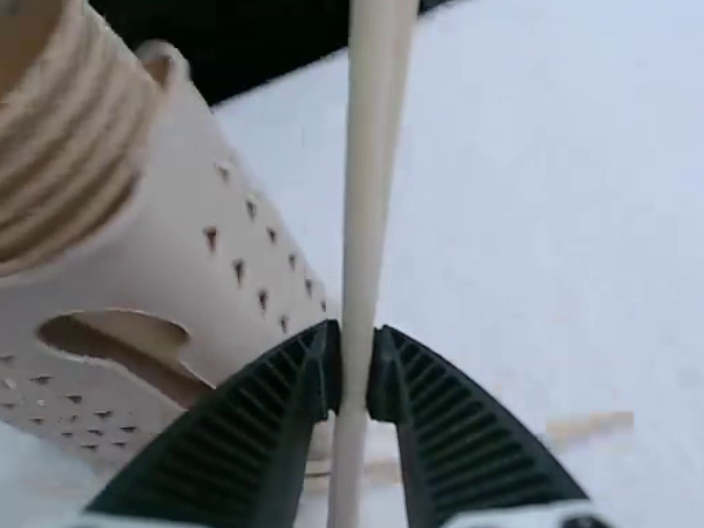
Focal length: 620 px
(1) what is distance of the beige perforated basket at <205, 271> to the camera
(Unit: mm) Answer in JSON.
Solution: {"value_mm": 179}
(2) Does the gap between the lens and the point at <237, 224> exceed 500 millimetres? Answer in JSON.
Solution: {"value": false}
(3) How far away from the viewer does the point at <612, 371> sit in mm? Answer in JSON.
Solution: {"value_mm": 249}
